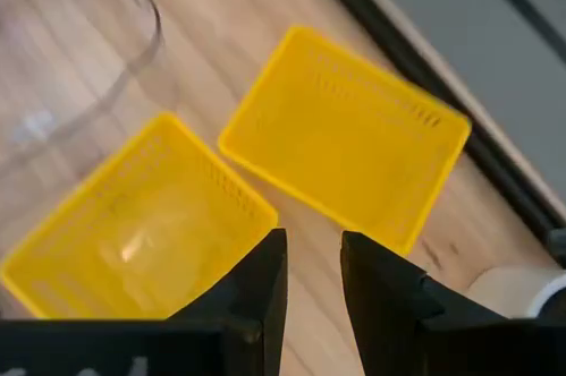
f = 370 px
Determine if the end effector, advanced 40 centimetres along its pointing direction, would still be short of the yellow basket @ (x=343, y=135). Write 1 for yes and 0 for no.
0
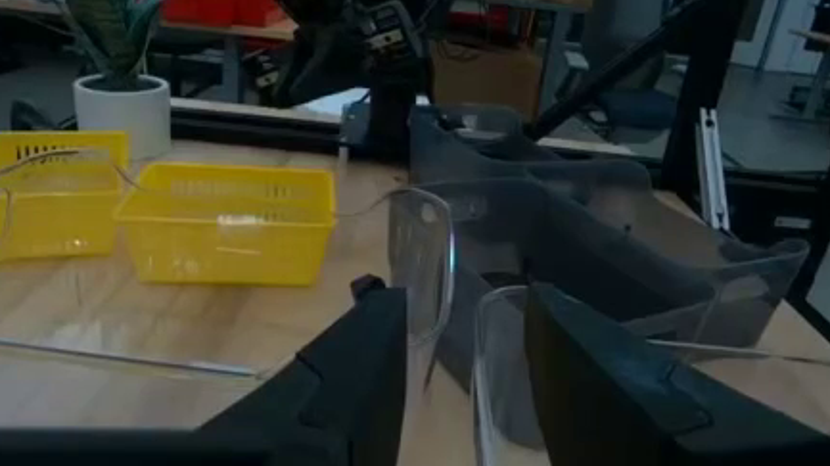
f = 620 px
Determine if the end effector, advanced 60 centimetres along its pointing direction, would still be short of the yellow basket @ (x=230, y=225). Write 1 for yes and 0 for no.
0
